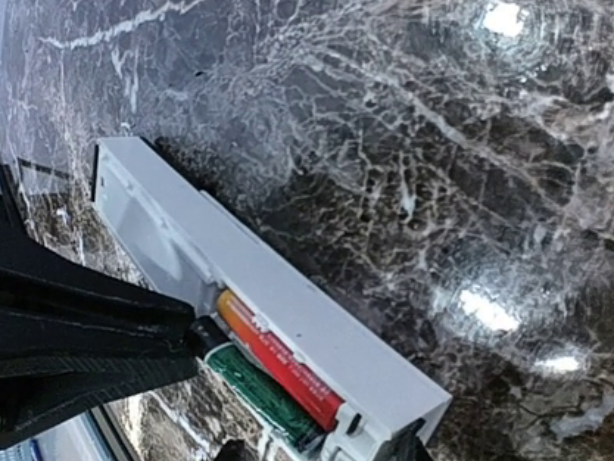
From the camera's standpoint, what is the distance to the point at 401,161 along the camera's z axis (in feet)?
0.34

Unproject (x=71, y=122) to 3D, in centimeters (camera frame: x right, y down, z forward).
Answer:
(-14.4, -6.4, 28.0)

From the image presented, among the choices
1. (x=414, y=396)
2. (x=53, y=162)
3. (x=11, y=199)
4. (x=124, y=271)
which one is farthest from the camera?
(x=11, y=199)

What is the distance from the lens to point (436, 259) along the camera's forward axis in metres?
0.10

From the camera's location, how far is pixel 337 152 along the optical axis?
0.384 feet

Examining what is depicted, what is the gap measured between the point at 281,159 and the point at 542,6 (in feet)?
0.25

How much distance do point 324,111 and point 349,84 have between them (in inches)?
0.40

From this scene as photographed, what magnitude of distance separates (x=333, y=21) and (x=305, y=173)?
0.125ft

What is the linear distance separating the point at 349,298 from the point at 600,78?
74 millimetres

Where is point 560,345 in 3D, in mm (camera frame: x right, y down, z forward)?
(45, 21, 81)

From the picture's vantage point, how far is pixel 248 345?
113 mm

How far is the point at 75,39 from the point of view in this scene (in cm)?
26.9

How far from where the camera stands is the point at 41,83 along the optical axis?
34.4 cm

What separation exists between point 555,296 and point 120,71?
205 millimetres

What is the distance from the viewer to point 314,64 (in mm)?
119

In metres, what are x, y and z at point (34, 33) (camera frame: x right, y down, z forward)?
(-0.234, -0.165, 0.365)

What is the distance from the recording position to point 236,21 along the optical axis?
5.58 inches

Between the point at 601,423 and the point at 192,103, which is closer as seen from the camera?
the point at 601,423

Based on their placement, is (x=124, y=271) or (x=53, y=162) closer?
(x=124, y=271)

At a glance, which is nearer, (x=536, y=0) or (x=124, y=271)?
(x=536, y=0)

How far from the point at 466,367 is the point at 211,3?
132 millimetres

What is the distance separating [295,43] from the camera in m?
0.12

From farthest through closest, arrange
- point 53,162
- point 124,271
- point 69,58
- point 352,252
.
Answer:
point 53,162 > point 69,58 > point 124,271 > point 352,252
